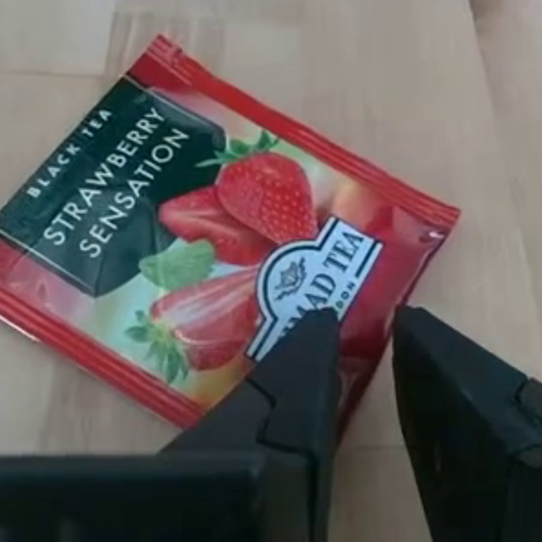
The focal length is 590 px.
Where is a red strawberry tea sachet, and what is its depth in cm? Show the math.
Pixel: (199, 223)
Endpoints: (121, 388), (282, 116)
Apparent span = √((282 - 121)² + (388 - 116)²) = 316 px
Actual span ≈ 6.3 cm
Distance from the camera = focal length · actual span / apparent span = 590 · 6.3 / 316 = 11.8 cm
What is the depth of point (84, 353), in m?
0.10
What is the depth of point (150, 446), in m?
0.10
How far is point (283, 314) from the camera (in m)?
0.11
